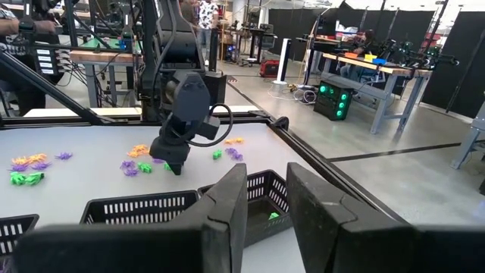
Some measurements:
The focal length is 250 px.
gripper advance to level with the tray at (267,184) (cm): 31.2
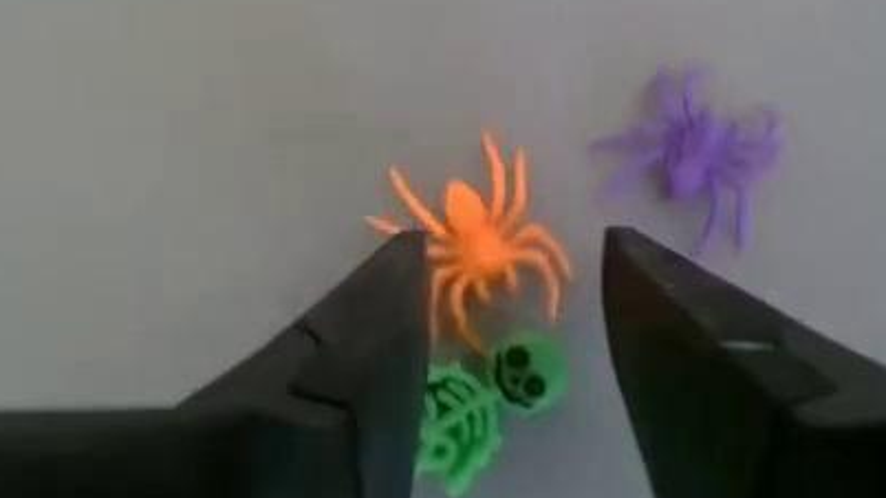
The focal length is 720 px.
gripper advance to level with the orange spider at (477,250) (cm): 1.1
